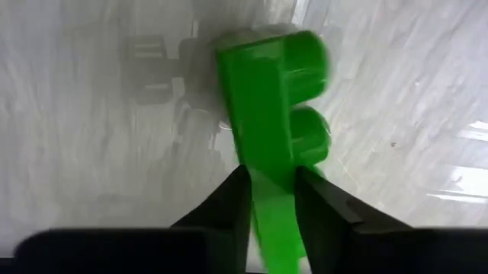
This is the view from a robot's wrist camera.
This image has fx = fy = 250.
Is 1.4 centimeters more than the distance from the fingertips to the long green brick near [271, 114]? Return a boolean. False
